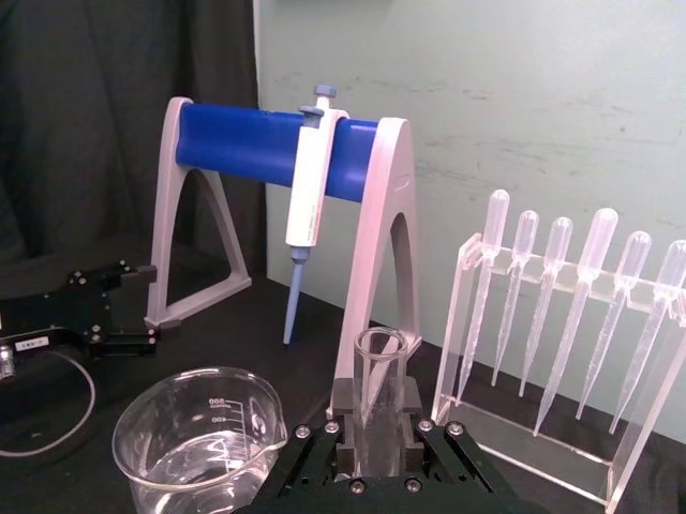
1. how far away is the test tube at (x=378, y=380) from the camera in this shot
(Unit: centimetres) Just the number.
13.7
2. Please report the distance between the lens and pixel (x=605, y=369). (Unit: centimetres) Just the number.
72.9
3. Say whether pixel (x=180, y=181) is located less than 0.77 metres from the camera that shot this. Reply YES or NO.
YES
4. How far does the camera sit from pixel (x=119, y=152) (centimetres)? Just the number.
78.9
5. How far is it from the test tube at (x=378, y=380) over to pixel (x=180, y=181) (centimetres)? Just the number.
45.3
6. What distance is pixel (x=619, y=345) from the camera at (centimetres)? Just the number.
69.9
